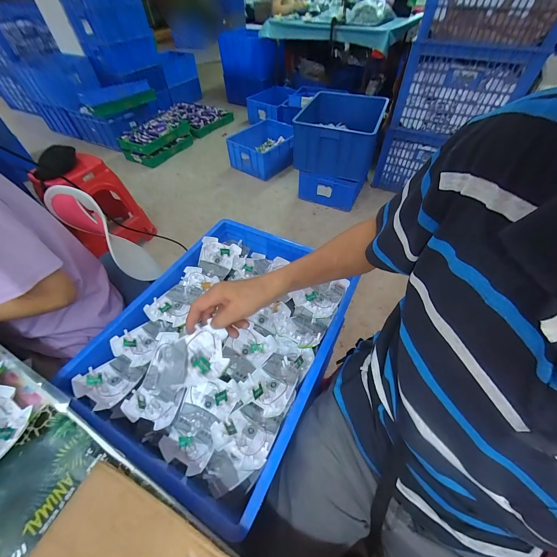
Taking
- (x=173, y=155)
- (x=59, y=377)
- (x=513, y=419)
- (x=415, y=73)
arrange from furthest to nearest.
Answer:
(x=173, y=155) → (x=415, y=73) → (x=59, y=377) → (x=513, y=419)

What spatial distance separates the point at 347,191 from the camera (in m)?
1.681

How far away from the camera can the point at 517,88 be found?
1.248 meters

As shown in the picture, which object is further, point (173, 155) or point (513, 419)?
point (173, 155)

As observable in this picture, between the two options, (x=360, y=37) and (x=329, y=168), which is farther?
(x=360, y=37)

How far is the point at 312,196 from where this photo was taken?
1.765m

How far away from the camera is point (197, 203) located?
1.836m

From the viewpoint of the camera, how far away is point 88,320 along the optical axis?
590mm

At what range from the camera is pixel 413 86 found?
1.506 m

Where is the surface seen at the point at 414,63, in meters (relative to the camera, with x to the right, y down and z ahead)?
(0.767, -1.212, 1.460)

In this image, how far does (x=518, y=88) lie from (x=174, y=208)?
1.983 meters

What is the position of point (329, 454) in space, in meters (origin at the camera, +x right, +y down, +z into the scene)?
(0.082, 0.283, 0.418)

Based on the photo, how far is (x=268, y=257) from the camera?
719mm

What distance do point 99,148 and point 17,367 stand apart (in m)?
2.400

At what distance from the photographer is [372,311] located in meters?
1.286

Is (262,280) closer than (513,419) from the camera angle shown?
No

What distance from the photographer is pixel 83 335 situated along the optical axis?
587 millimetres

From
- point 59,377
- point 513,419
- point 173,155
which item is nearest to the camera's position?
point 513,419

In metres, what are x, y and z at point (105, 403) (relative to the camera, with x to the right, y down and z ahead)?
(-0.304, 0.219, 0.455)

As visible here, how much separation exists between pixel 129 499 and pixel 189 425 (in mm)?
161

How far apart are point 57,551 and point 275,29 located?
2461 millimetres

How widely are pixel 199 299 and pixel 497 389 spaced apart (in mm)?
352

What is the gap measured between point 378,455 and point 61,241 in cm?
67.8
